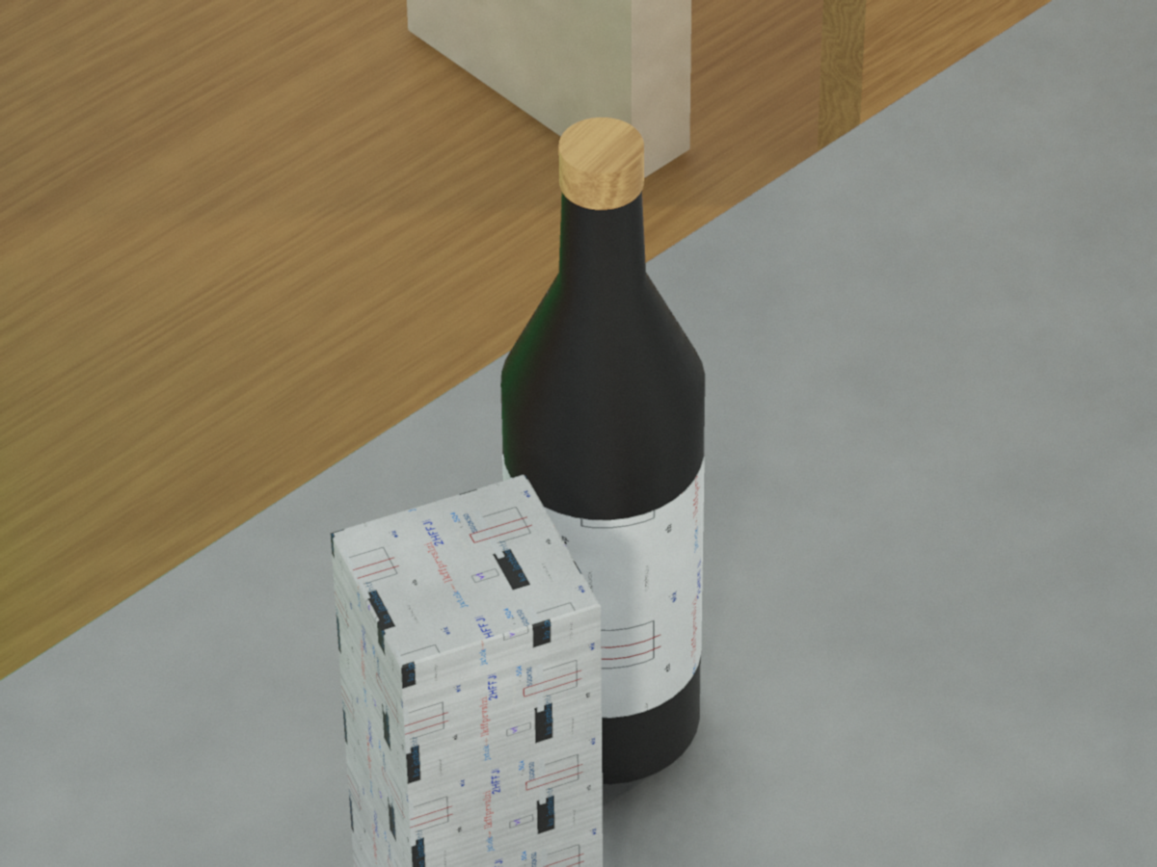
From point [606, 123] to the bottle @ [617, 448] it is 0.12 m.
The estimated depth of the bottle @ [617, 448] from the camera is 1.59 m.
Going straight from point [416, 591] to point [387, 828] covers 0.12 m.
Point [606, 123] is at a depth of 1.54 m.
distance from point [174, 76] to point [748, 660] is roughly 1.67 m
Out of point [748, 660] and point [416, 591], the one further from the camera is point [748, 660].
